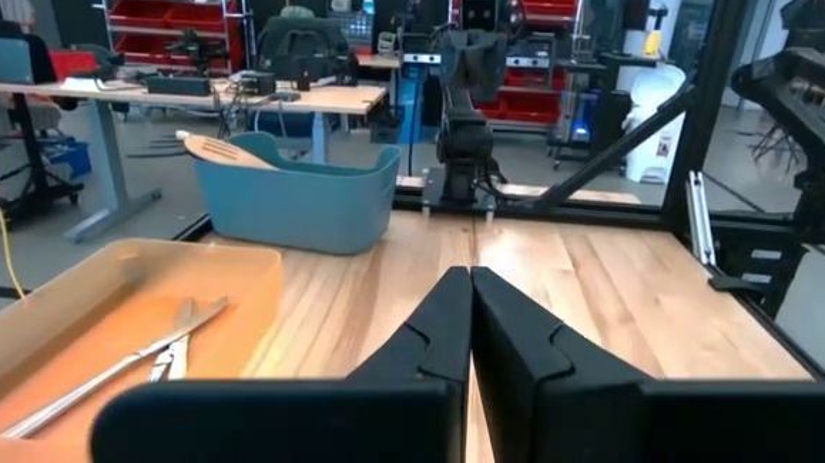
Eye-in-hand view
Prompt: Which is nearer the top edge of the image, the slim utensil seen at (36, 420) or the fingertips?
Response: The fingertips.

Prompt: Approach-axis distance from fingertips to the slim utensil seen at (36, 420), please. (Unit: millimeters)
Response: 174 mm.

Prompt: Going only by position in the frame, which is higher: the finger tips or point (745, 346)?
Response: The finger tips.

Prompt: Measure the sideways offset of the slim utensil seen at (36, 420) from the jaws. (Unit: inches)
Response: Left by 12.2 in.

